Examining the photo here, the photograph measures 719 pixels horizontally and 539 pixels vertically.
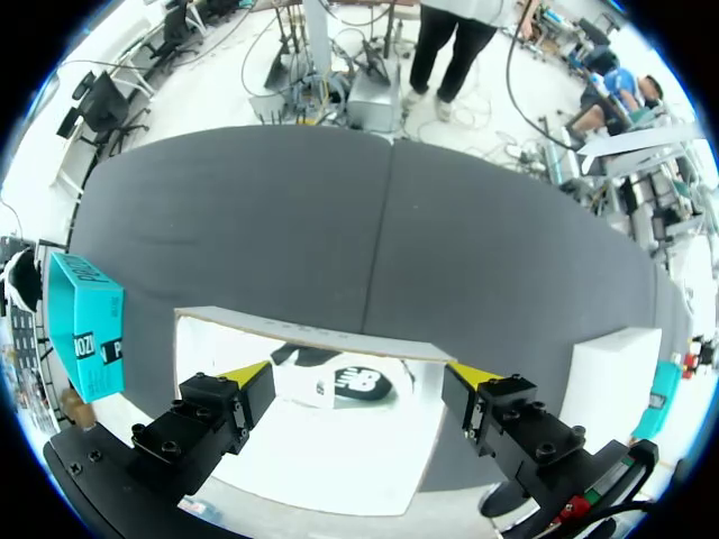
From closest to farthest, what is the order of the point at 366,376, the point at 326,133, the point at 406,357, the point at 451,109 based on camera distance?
the point at 406,357, the point at 366,376, the point at 326,133, the point at 451,109

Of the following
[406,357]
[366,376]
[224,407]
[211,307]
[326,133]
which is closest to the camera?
[224,407]

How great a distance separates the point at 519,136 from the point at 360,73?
119.9 centimetres

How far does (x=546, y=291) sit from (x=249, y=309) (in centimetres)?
54.4

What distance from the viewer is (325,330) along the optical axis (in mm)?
340

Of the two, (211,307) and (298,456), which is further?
(211,307)

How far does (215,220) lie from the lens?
0.37 metres

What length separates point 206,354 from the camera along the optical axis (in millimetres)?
332

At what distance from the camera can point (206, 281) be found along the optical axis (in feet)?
1.17

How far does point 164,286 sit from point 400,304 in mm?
455

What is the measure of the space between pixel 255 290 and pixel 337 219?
175 millimetres

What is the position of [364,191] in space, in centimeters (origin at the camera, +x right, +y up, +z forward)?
(0.4, 13.9, 37.2)

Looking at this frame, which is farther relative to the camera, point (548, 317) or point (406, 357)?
point (548, 317)

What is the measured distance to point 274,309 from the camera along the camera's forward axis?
354mm

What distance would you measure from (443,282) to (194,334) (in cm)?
40.7

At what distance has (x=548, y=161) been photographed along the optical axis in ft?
3.64

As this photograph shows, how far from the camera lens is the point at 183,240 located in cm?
36.2

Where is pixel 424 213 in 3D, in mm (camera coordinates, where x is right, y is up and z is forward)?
(102, 102, 370)

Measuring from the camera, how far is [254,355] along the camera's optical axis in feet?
1.12

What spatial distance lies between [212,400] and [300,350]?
0.23m

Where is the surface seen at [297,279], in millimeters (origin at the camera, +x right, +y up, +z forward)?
(-100, -4, 359)

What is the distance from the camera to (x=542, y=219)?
1.227 ft

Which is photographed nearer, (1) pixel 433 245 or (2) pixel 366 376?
(2) pixel 366 376
